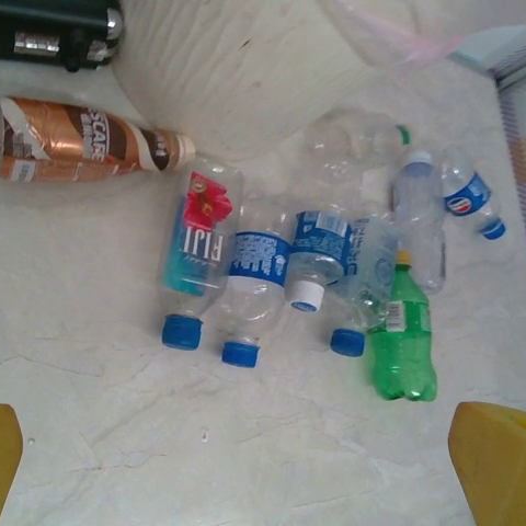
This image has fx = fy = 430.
**Please say distance from gripper finger tip until the green bottle located at (403, 369).
A. 0.383 metres
B. 0.187 metres**
A

**left or right for the blue cap located at (182, 329)
A. left
B. right**
A

**distance left right from fingers to the FIJI-labelled bottle located at (196, 260)?
A. right 0.027 metres
B. left 0.027 metres**
B

**For pointing straight at the brown bottle located at (41, 139), is the needed shift up or down in the camera frame?
A. down
B. up**
B

**tcp to the FIJI-labelled bottle located at (196, 260) along the approach axis, how far
A. 0.392 metres
B. 0.238 metres**
B

